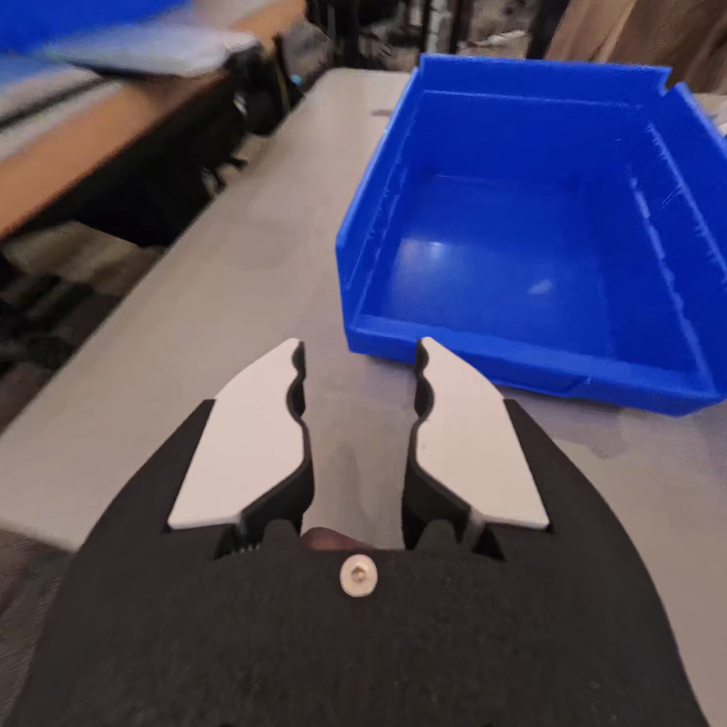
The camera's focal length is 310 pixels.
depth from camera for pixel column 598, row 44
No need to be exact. approximately 93 cm
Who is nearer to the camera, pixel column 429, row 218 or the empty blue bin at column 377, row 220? the empty blue bin at column 377, row 220
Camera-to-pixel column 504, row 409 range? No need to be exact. approximately 9 cm
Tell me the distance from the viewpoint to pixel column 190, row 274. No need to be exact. approximately 29 cm
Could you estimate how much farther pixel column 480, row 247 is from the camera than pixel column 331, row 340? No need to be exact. approximately 5 cm
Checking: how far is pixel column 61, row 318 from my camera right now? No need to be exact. approximately 119 cm
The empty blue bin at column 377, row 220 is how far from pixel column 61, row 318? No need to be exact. approximately 154 cm
